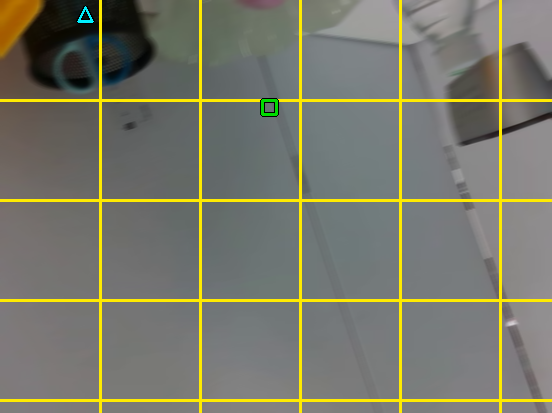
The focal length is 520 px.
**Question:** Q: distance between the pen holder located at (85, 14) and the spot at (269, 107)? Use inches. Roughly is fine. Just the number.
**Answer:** 12

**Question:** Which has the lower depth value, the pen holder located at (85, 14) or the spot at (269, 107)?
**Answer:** pen holder located at (85, 14)

